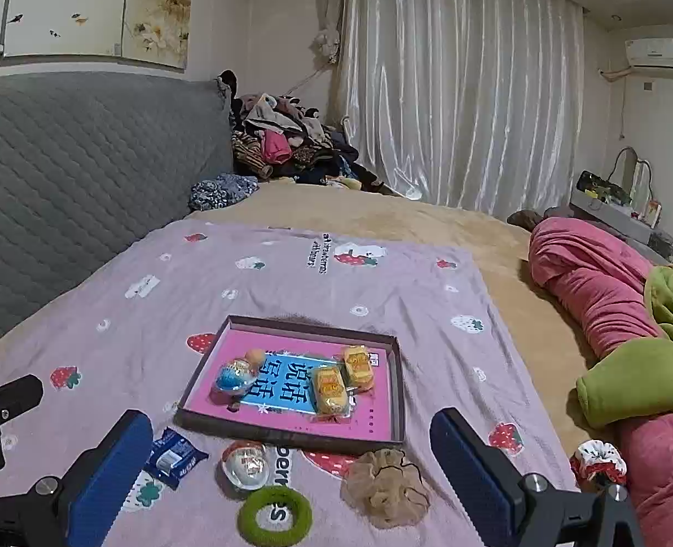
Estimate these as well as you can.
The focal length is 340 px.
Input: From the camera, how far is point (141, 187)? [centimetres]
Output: 99.1cm
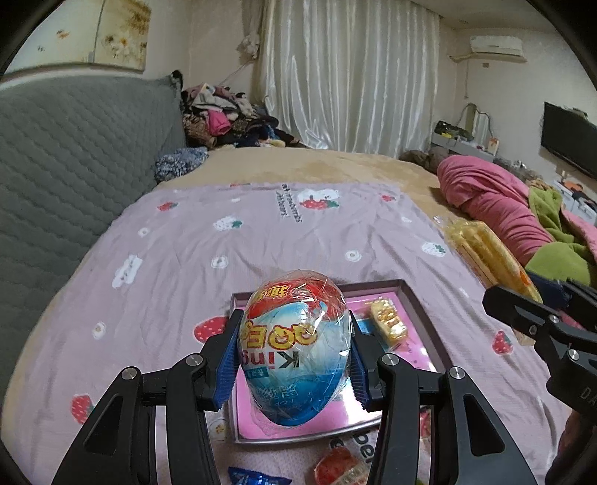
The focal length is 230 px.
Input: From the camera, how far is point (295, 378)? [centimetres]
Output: 7.3cm
